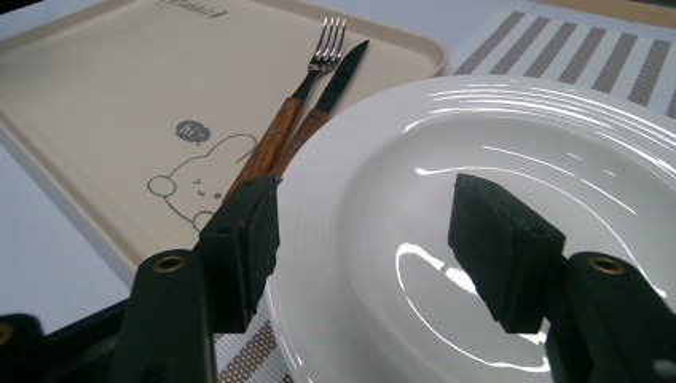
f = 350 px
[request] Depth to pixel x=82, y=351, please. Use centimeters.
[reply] roughly 6.2cm
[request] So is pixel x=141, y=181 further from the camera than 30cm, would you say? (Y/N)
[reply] N
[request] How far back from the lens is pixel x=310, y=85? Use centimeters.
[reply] roughly 26.0cm
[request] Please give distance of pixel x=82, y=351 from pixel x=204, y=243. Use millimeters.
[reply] roughly 28mm
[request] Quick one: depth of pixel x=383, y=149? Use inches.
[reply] roughly 7.3in
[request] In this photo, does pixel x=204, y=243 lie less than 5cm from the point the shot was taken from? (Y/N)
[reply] N
